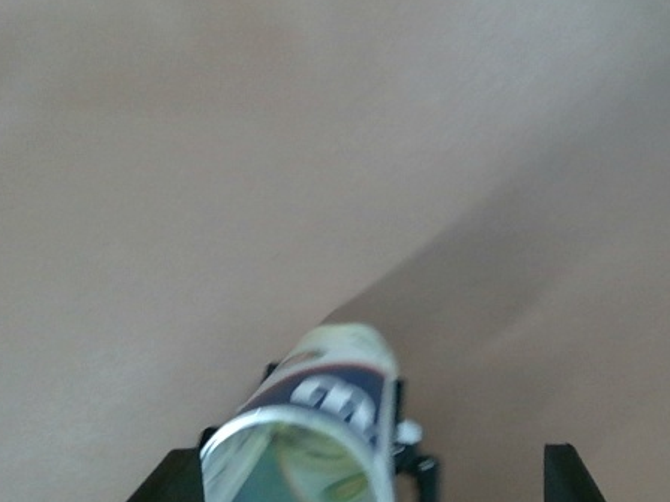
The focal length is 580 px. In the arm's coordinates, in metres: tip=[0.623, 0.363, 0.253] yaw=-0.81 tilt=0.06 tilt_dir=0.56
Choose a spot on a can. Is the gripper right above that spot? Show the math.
Can: pixel (298, 471)
Spot straight below the gripper: (390, 308)
Gap right in the picture: about -0.038 m
Gap up in the picture: about -0.043 m
Picture right, in the arm's axes = (cos(yaw), sin(yaw)) = (cos(-0.81), sin(-0.81)) = (0.689, -0.724)
Picture up, in the arm's axes = (-sin(yaw), cos(yaw)) = (0.724, 0.689)
Move = gap right * picture right + gap up * picture up = -0.038 * (0.689, -0.724) + (-0.043) * (0.724, 0.689) = (-0.057, -0.002) m
Target = tip + move = (0.623, 0.363) + (-0.057, -0.002) = (0.566, 0.361) m
Length of the move = sqrt((-0.057)^2 + (-0.002)^2) = 0.057 m
Lined up (within 0.02 m)? 0.057 >= 0.02, so no
